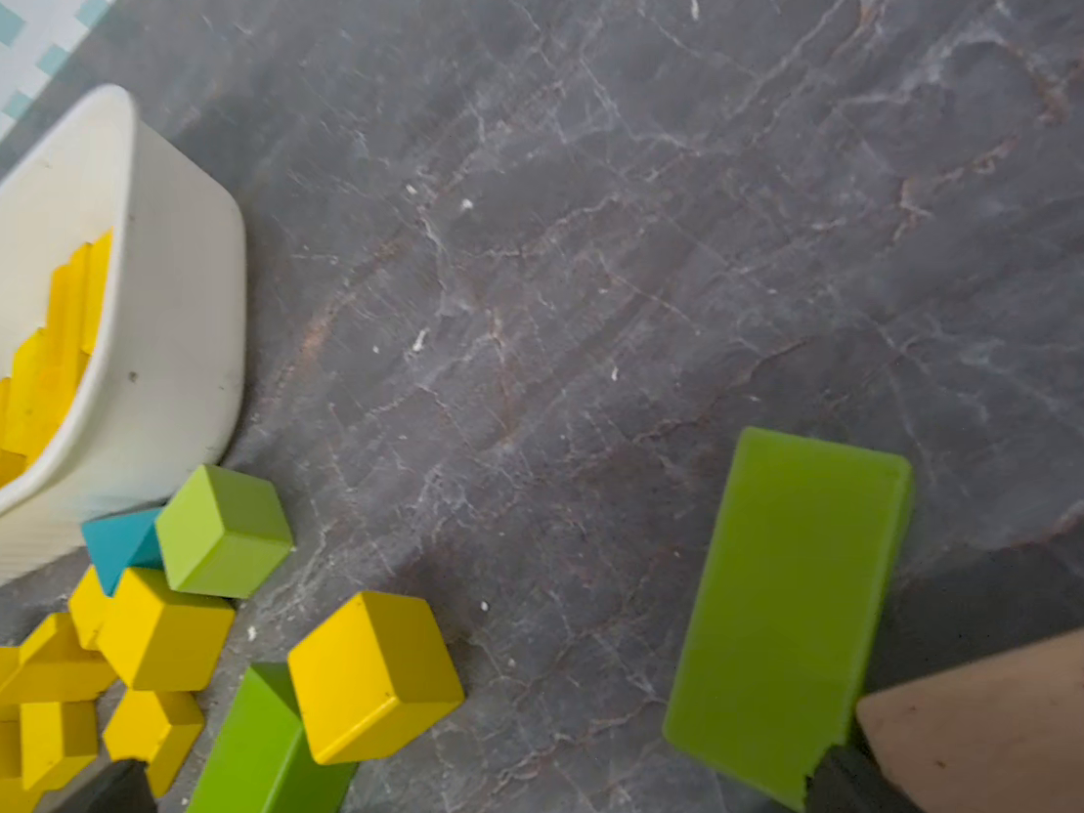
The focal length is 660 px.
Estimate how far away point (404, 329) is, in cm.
22.8
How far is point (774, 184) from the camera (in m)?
0.166
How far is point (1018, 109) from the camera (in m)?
0.140
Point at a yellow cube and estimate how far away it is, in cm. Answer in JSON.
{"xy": [157, 720], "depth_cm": 22.6}
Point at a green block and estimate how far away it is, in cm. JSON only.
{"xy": [815, 500], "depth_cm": 11.7}
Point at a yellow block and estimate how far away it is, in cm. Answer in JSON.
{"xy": [372, 667], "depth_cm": 16.2}
